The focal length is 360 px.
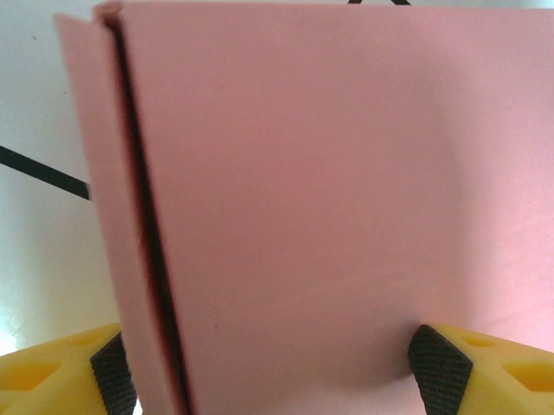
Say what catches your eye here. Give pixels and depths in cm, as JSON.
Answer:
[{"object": "box", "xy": [304, 171], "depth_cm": 7.0}]

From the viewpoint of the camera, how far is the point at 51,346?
75mm

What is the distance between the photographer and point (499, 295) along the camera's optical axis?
9.4 centimetres

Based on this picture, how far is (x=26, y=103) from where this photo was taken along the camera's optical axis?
0.277ft

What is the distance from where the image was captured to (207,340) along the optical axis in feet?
0.23

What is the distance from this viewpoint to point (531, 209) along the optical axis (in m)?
0.09

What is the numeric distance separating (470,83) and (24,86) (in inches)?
4.07

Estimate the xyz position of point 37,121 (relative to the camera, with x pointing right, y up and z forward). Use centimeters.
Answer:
(-5.8, 2.1, 8.6)

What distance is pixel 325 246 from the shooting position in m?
0.07

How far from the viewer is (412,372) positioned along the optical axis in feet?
0.32

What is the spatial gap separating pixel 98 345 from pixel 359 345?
0.06 meters

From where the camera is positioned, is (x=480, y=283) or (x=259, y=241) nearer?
(x=259, y=241)

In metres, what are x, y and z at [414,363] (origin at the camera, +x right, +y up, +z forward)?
(0.037, -0.041, 0.094)

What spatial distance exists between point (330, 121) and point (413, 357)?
2.65 inches

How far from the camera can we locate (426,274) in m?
0.08

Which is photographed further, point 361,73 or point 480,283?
point 480,283
